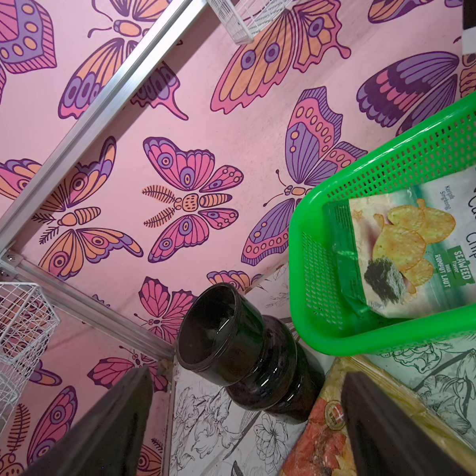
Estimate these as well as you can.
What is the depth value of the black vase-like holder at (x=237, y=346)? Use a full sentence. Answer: The camera sees the black vase-like holder at (x=237, y=346) at a depth of 25.7cm.
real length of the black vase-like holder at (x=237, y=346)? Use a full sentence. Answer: Measured end to end, the black vase-like holder at (x=237, y=346) is approximately 18.3cm.
